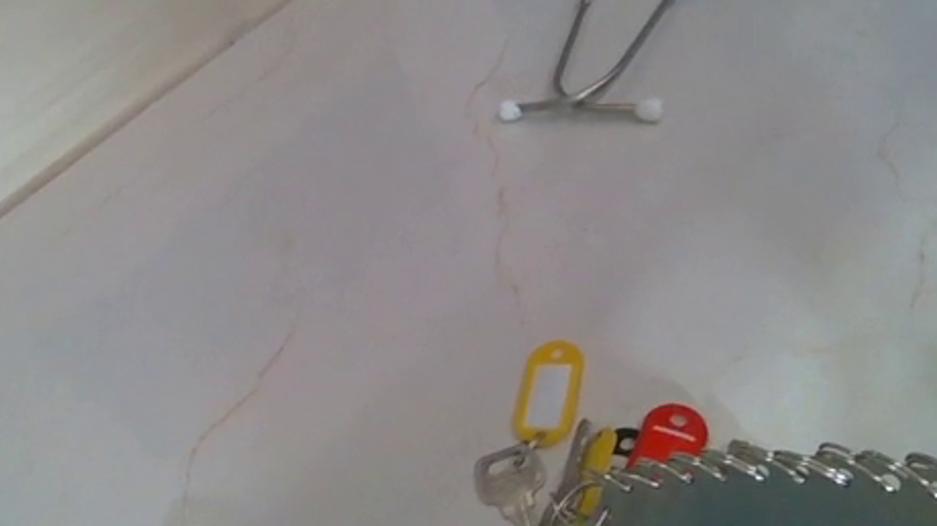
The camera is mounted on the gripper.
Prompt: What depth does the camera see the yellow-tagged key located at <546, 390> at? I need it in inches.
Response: 12.2

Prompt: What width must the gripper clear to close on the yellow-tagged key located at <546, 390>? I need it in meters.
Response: 0.022

